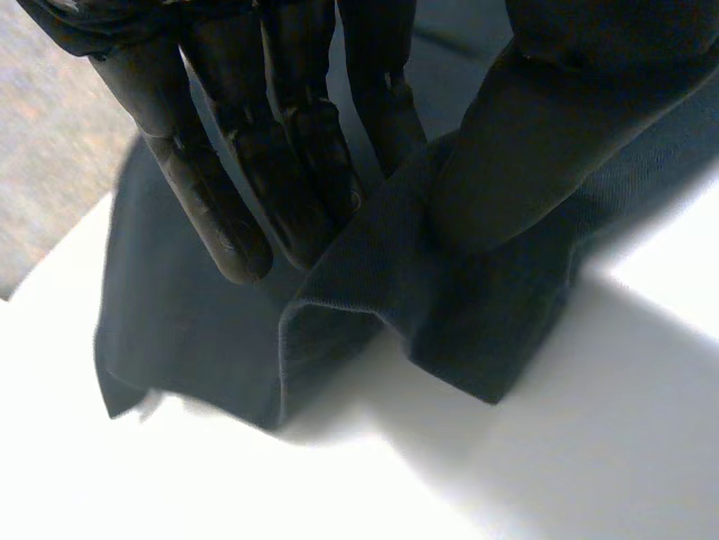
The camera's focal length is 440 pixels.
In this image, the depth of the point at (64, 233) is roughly 0.686 m.
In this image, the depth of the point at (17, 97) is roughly 0.595 m.
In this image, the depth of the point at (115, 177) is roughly 0.687 m.
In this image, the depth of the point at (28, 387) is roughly 0.514 m.
